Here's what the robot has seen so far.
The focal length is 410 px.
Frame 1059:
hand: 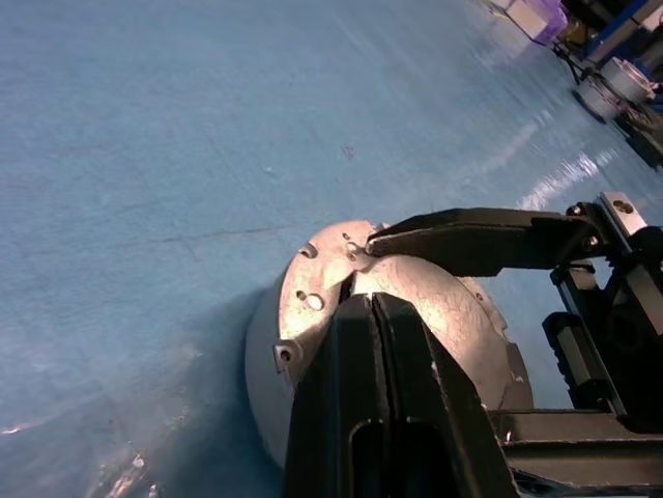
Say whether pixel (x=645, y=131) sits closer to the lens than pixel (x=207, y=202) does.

No

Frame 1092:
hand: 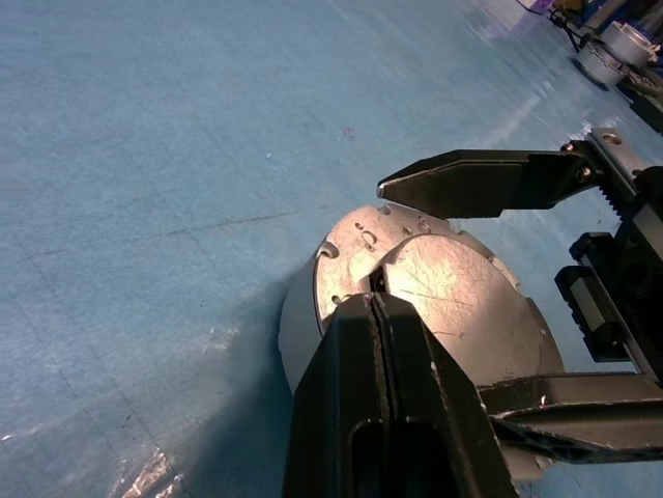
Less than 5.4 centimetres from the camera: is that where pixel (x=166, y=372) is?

No

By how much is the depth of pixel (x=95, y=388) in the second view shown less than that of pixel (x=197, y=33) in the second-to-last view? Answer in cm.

13.5

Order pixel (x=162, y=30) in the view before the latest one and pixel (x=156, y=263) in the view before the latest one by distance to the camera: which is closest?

pixel (x=156, y=263) in the view before the latest one

